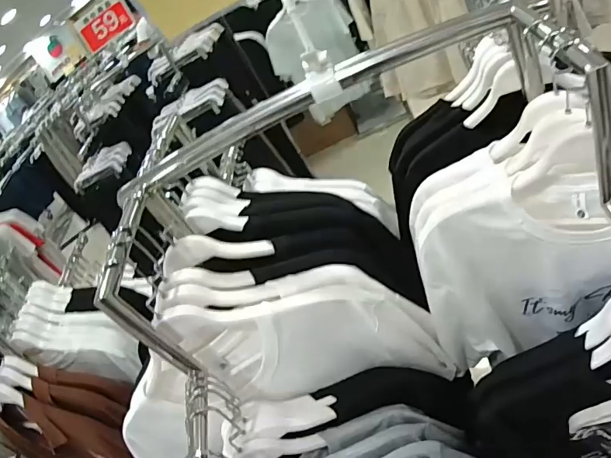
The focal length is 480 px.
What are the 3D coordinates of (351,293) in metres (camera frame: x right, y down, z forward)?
(0.061, 0.086, 0.634)

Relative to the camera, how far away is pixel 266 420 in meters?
0.61

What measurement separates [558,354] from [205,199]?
22.35 inches

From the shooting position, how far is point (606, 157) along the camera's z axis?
39.3 centimetres

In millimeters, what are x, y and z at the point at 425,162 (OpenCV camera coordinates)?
(186, -106, 728)

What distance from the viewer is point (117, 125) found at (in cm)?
210.8

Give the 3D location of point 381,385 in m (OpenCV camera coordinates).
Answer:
(0.113, 0.247, 0.722)

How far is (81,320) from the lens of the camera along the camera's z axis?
911 mm

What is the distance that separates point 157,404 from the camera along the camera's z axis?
631 mm

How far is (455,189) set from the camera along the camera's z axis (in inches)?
23.59

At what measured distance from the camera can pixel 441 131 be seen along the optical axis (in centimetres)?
71.3

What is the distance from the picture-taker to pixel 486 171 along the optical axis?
56.2 cm

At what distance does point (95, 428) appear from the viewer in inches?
32.69
